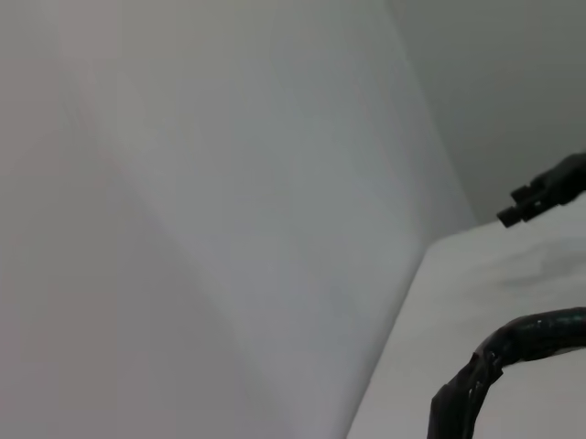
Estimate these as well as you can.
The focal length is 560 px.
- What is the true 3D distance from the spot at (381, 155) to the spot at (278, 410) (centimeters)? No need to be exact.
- about 45 centimeters
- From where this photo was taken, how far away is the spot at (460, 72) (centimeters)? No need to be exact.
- about 94 centimeters
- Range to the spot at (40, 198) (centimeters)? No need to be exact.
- about 35 centimeters
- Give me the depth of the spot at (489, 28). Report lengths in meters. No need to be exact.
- about 0.89 meters
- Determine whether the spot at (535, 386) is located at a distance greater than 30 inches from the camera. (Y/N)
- N
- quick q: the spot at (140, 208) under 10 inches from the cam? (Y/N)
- N
